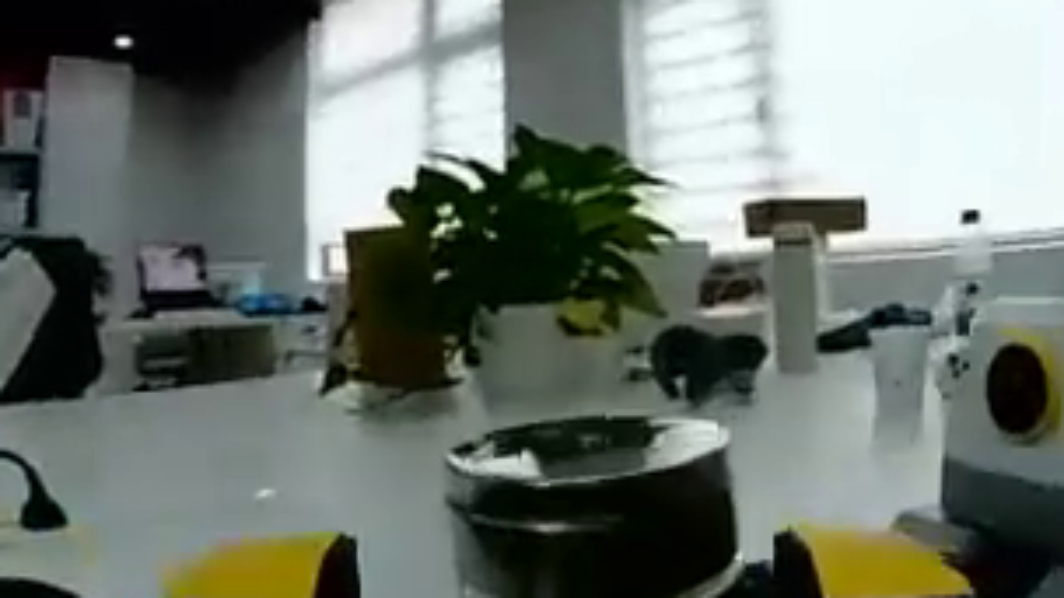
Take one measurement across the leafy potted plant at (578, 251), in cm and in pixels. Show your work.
True size ≈ 32.8 cm
Opposite edges: (429, 301), (662, 224)
Size in the image = √((662 − 429)² + (301 − 224)²) = 245 px
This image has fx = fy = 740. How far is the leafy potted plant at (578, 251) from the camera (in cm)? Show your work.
Distance = focal length × true size / size in the image = 740 × 32.8 / 245 = 99.1 cm
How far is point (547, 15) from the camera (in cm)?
312.1
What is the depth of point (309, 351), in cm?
281.6
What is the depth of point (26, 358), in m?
0.89
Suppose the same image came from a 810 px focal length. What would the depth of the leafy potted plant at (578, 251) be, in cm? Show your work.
Distance = focal length × true size / size in the image = 810 × 32.8 / 245 = 108.4 cm
